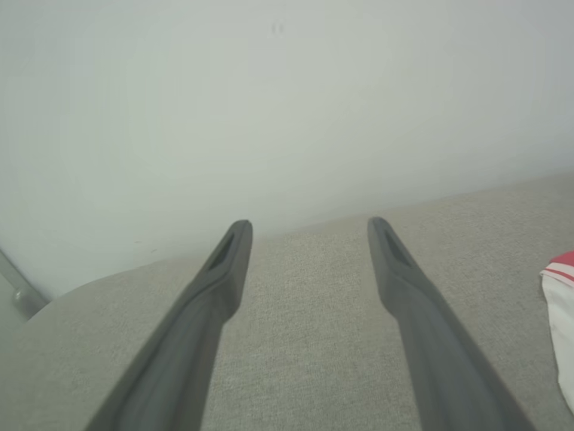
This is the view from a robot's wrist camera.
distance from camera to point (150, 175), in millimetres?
573 mm
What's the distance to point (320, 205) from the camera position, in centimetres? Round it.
60 cm
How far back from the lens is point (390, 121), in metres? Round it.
0.51 m
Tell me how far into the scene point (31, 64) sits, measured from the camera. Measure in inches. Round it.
19 in
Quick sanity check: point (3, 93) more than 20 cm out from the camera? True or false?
true
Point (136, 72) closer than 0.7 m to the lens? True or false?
true
